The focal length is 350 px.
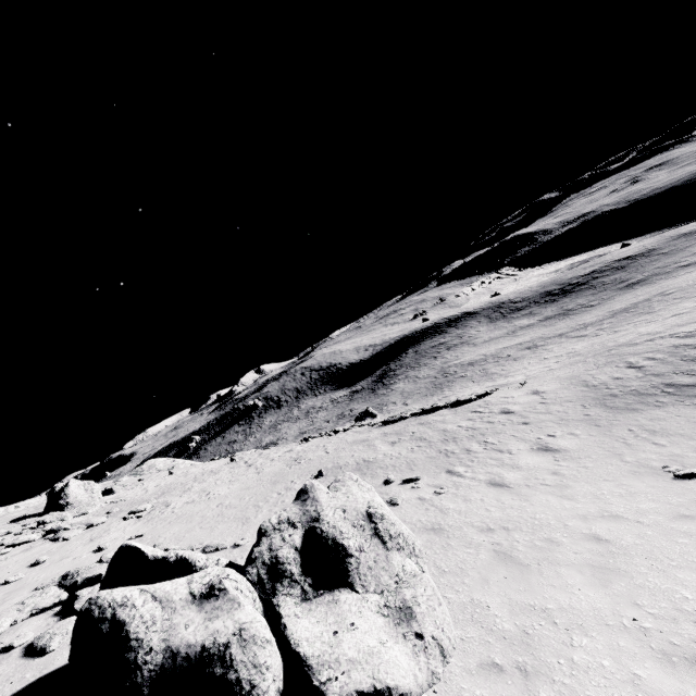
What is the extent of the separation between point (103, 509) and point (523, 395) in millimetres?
27999

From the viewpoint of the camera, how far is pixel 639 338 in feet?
78.1

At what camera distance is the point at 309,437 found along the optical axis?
3397cm

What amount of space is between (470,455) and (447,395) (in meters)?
26.0

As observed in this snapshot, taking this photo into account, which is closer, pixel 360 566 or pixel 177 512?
pixel 360 566

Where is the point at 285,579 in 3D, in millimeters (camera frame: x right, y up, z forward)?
(-1160, -4285, 6453)

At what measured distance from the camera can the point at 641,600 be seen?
5.90m

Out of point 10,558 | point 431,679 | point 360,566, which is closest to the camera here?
point 431,679

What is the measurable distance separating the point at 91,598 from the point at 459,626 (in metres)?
6.05

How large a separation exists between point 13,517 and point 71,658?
112 ft

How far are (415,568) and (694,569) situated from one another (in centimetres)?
501

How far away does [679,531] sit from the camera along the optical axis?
745 cm

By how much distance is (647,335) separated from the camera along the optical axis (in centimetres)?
2375

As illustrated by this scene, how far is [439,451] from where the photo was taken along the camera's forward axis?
16.6m

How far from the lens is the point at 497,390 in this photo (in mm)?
26672

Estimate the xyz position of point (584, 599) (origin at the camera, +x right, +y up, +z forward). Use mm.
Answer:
(4187, -4456, 6160)

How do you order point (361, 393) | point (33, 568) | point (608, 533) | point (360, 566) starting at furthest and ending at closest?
point (361, 393), point (33, 568), point (608, 533), point (360, 566)

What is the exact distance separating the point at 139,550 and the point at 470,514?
8466 mm

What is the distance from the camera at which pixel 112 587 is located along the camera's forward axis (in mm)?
6645

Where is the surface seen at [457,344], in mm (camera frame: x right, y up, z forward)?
(21768, 758, 69312)

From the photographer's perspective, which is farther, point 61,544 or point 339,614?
point 61,544

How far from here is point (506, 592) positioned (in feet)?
22.2

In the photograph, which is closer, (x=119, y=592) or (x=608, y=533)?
(x=119, y=592)
